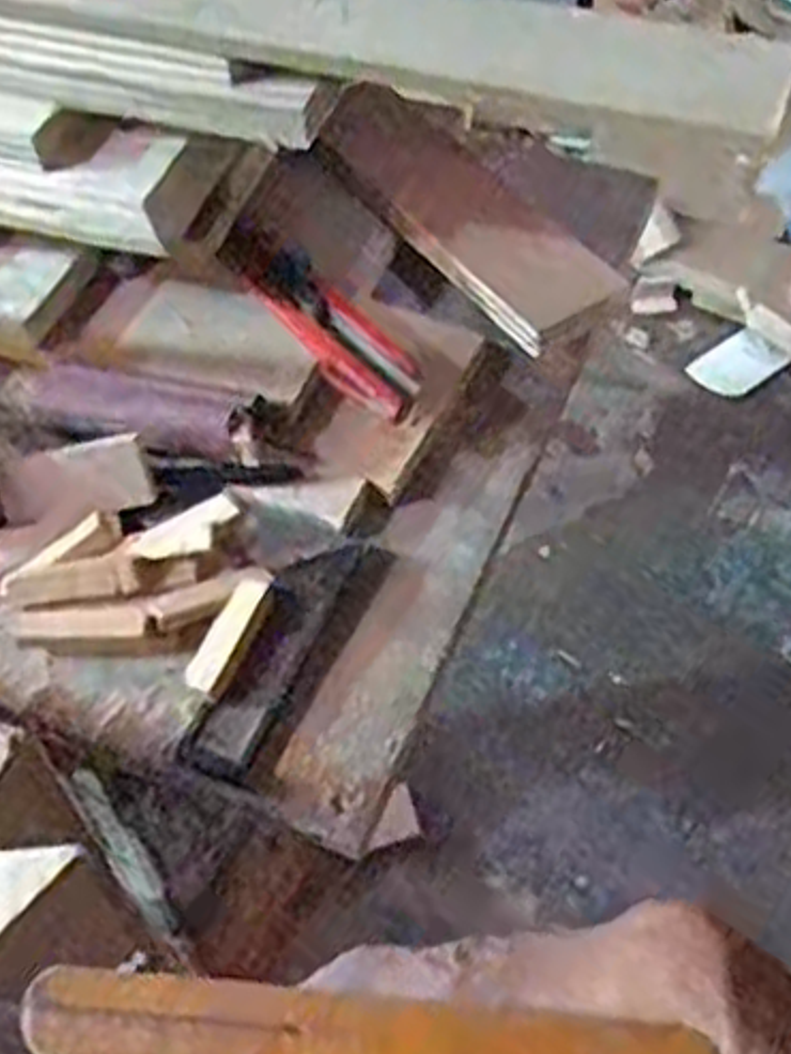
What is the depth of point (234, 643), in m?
0.48
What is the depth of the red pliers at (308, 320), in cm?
54.9
